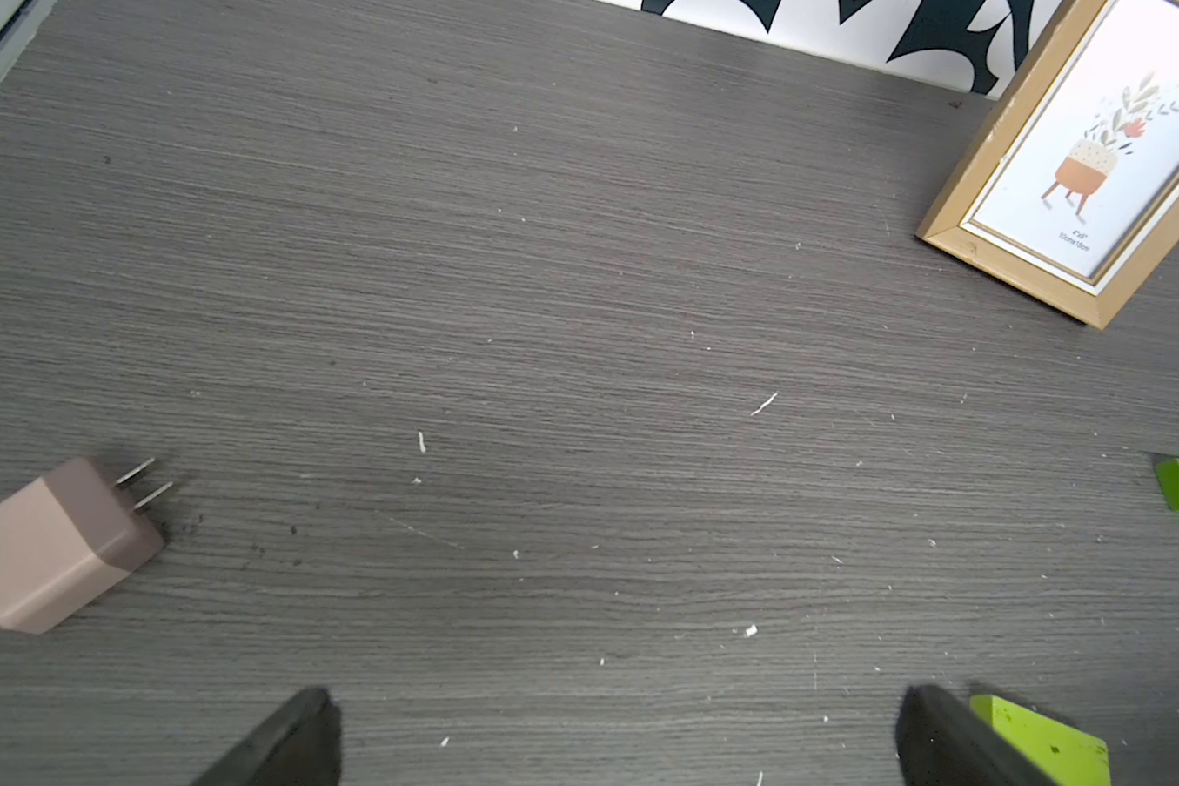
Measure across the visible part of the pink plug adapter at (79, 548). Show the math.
Real size ≈ 4.5 cm
Endpoints: (34, 480), (107, 589)
Apparent size = √((107 − 34)² + (589 − 480)²) = 131 px
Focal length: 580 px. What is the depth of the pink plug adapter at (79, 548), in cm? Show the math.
Distance = focal length × real size / apparent size = 580 × 4.5 / 131 = 19.9 cm
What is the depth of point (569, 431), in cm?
29.5
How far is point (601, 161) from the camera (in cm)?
39.1
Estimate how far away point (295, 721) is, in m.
0.084
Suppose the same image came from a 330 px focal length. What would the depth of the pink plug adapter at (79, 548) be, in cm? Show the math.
Distance = focal length × real size / apparent size = 330 × 4.5 / 131 = 11.3 cm
